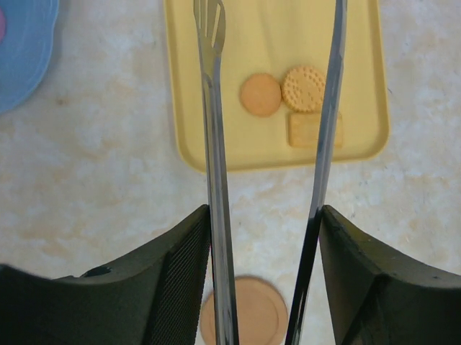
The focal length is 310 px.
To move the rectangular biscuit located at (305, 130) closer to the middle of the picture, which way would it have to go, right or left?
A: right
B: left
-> B: left
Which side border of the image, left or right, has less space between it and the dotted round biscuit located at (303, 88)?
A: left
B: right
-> B: right
